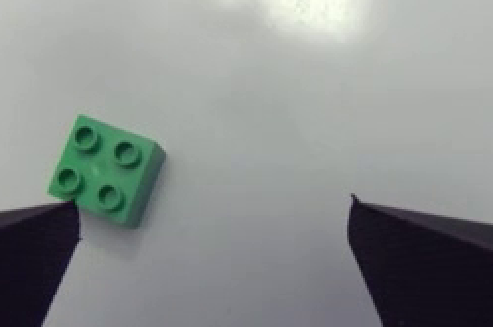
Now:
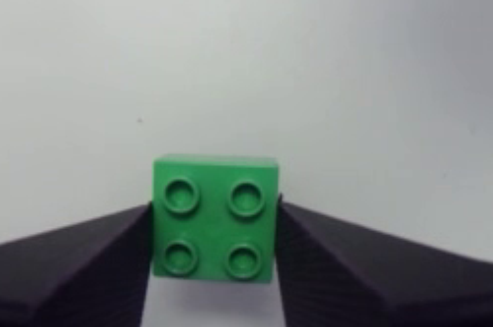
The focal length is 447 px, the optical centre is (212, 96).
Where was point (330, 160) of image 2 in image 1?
[330, 204]
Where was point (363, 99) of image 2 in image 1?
[368, 154]
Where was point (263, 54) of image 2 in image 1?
[285, 100]
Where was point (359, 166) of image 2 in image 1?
hidden
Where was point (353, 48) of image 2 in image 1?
[366, 108]
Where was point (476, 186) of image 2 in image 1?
hidden
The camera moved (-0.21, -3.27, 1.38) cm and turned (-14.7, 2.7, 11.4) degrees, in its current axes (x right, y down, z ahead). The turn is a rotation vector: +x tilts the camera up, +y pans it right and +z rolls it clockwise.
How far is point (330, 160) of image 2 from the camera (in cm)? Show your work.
Match in image 1: (330, 204)
Lens distortion: too large to triangulate
Estimated depth ≈ 15.2 cm
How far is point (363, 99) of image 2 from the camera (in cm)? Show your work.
Match in image 1: (368, 154)
Lens distortion: too large to triangulate
Estimated depth ≈ 15.2 cm
